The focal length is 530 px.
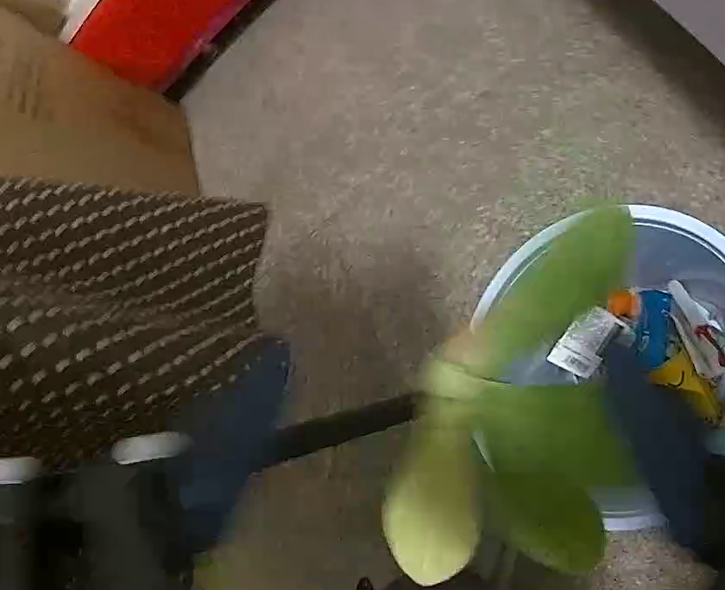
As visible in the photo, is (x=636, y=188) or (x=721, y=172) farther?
(x=636, y=188)

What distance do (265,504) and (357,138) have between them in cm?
65.8

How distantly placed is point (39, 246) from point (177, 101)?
114.0 cm

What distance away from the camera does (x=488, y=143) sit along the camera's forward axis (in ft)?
2.397

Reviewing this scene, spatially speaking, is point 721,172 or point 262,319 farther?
point 262,319

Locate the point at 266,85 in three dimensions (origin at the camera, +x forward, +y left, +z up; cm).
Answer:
(104.6, 21.3, 43.0)

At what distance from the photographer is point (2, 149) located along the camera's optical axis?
72.0 cm

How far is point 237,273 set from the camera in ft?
1.221

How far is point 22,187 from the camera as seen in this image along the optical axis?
25.3 centimetres

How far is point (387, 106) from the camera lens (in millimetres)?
851

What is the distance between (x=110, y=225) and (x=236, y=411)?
0.809 feet

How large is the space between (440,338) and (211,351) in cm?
49.1

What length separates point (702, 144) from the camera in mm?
544

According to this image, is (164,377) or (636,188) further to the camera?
(636,188)

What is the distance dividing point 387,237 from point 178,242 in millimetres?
502

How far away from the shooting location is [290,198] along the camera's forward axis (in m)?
0.945

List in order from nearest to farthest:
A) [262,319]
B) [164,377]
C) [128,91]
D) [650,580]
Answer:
[164,377], [650,580], [262,319], [128,91]

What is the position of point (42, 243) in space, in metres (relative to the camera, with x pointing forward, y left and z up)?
(0.255, 0.178, 0.020)

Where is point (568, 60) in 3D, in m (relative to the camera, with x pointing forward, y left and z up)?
(0.668, -0.292, 0.333)

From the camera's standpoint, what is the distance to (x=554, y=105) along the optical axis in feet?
2.215

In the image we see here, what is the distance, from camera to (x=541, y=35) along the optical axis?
700 millimetres

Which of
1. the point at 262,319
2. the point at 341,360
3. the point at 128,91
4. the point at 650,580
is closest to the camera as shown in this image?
the point at 650,580

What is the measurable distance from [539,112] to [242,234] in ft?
1.649
